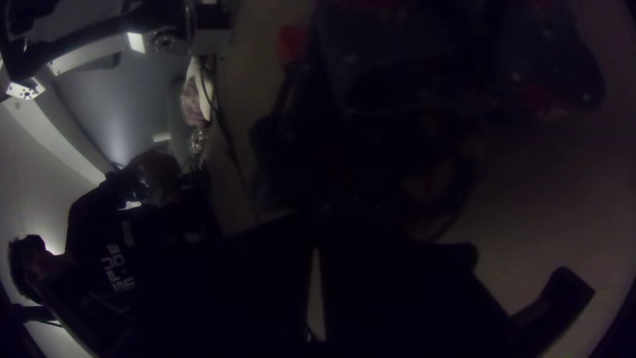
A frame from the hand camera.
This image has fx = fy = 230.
relative depth the spot at <126, 128> wrt the spot at <279, 57>:
2.1 m
relative depth the spot at <181, 122> wrt the spot at <246, 154>:
1.8 m
relative depth the spot at <160, 125> wrt the spot at <167, 75>:
0.5 m
